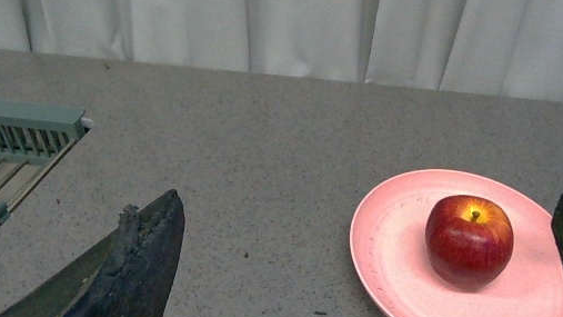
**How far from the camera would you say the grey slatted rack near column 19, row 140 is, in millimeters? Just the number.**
654

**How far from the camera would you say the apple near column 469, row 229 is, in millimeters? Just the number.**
386

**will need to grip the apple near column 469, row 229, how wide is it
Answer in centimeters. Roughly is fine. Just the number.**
8

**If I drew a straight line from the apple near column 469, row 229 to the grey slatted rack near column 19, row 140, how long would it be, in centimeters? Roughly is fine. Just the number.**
64

